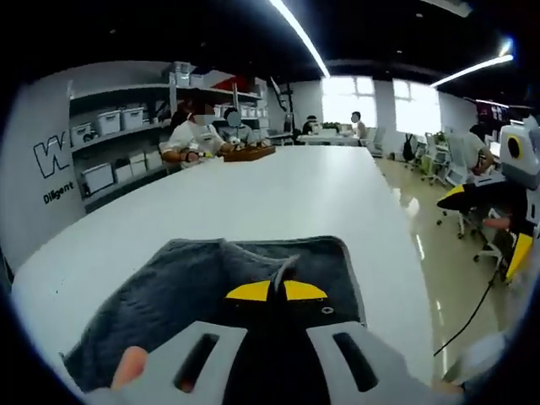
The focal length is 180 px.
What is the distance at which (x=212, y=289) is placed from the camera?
0.196 metres

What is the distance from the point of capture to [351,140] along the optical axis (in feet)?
8.744

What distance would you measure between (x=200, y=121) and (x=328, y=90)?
199.59 inches

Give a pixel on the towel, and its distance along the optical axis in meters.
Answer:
(211, 287), 0.200 meters

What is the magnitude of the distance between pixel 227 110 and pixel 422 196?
339.3 cm

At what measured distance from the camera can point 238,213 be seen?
0.419m

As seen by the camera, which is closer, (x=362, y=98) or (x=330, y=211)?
(x=330, y=211)

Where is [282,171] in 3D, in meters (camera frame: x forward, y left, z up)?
(0.755, -0.038, 0.130)

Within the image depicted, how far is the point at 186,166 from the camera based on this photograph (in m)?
1.375

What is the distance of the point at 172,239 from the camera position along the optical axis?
0.331 metres

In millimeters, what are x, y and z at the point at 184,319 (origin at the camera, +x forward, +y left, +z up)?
(155, 103, -136)

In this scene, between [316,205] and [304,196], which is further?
[304,196]

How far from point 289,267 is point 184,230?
0.847 ft

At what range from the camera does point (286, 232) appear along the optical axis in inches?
12.90

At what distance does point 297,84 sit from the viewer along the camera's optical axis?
16.673 feet

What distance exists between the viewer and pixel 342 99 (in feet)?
15.358

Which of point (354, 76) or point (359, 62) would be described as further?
point (354, 76)

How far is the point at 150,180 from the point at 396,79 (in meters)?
6.826
